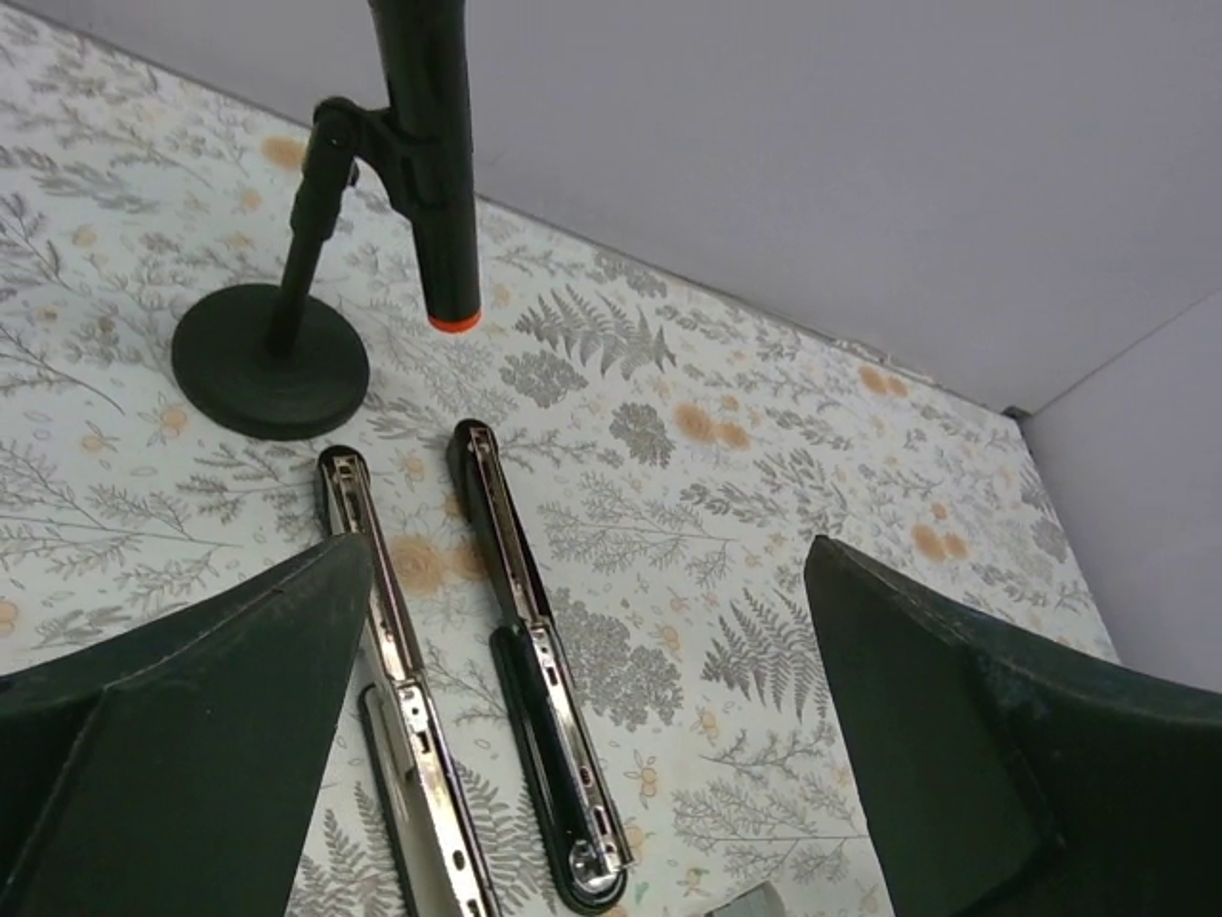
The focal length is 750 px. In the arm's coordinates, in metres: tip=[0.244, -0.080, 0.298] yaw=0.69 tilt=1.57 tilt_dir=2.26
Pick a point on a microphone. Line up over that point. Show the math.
Microphone: at (422, 42)
Going straight down, the gripper lands at: (297, 845)
Error right in the image ~ -0.063 m (as if seen from straight overhead; perspective puts the point's pixel right of the landing spot)
Error up in the image ~ 0.244 m
Image right, in the arm's axes = (cos(yaw), sin(yaw)) = (cos(0.69), sin(0.69)) = (0.771, 0.637)
Image up, in the arm's axes = (-sin(yaw), cos(yaw)) = (-0.637, 0.771)
Move = error right * image right + error up * image up = -0.063 * (0.771, 0.637) + 0.244 * (-0.637, 0.771) = (-0.204, 0.148) m
Target = tip + move = (0.244, -0.080) + (-0.204, 0.148) = (0.040, 0.068) m
Distance to move = sqrt((-0.204)**2 + 0.148**2) = 0.252 m
Already lined up (within 0.02 m)? 0.252 >= 0.02, so no
